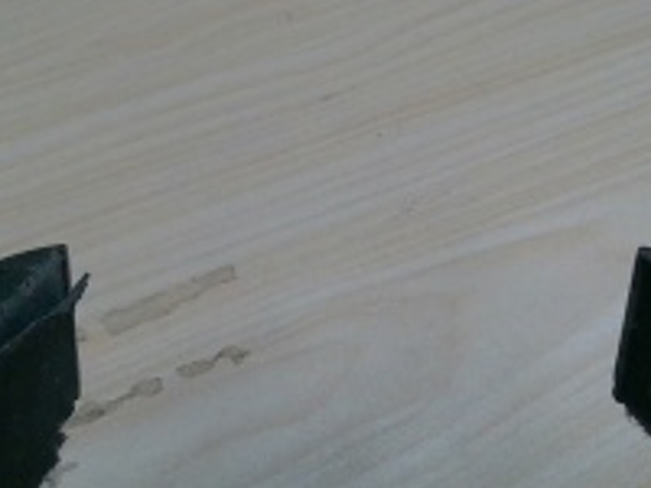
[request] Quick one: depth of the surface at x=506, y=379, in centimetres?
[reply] 17.9 centimetres
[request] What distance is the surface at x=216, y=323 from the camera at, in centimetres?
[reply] 19.3 centimetres
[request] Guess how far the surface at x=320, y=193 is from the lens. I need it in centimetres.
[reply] 22.0 centimetres
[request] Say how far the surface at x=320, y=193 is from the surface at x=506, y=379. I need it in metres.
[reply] 0.080 metres
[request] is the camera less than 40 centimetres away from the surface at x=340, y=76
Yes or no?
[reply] Yes
